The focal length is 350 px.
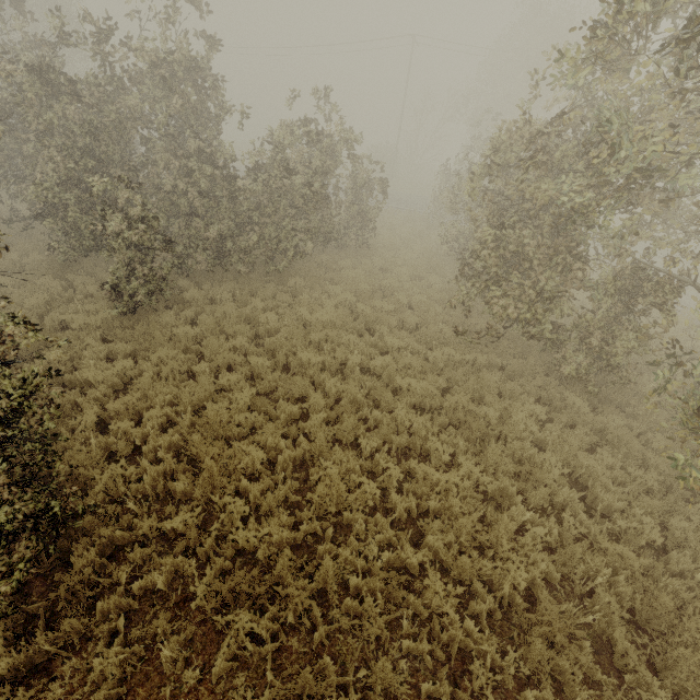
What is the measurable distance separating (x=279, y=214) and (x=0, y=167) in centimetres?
950

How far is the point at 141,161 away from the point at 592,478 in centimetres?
1429

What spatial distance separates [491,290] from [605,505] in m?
4.79

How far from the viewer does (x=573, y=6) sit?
25344mm

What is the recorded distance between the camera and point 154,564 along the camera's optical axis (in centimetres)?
450

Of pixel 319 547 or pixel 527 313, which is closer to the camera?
pixel 319 547

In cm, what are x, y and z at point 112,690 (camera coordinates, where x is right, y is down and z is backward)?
(-234, 336, -345)

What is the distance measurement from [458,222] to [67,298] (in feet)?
43.9

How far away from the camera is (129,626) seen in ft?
13.3

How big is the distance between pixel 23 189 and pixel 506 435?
54.4ft

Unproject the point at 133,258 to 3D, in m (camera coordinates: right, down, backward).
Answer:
(-4.94, -2.09, -8.00)

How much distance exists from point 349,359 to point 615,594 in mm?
6218

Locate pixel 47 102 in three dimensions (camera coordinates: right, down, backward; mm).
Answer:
(-7777, -6370, -9000)

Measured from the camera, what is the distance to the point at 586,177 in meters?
6.38

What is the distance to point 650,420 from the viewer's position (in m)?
7.42

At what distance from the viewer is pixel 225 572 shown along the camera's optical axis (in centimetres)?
463

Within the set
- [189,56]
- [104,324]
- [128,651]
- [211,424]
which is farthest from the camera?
[189,56]

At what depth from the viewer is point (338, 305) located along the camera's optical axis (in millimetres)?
11242

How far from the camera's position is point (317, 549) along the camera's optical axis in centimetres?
499

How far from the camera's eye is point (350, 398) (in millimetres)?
7414

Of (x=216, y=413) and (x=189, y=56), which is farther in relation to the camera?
(x=189, y=56)

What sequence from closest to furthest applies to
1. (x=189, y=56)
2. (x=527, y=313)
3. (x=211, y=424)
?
(x=211, y=424) < (x=527, y=313) < (x=189, y=56)

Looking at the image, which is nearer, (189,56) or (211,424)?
(211,424)
